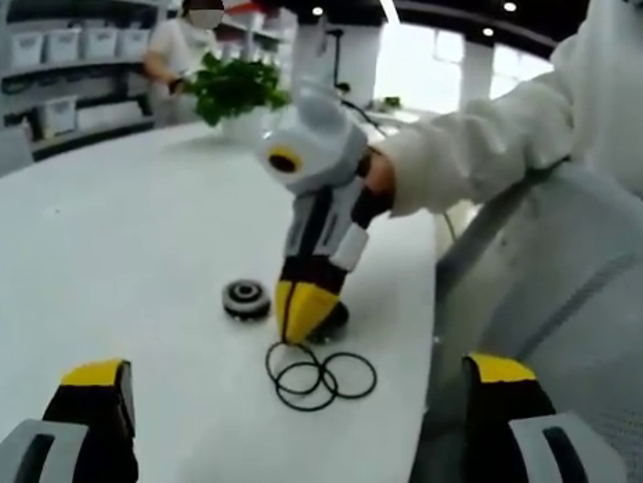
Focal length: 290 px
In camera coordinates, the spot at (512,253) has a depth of 258 mm.
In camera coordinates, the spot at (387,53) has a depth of 4323 mm.
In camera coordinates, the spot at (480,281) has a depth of 296 mm.
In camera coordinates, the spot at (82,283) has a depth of 236 mm.
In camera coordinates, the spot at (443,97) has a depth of 4387 mm.
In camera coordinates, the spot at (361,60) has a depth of 4467 mm.
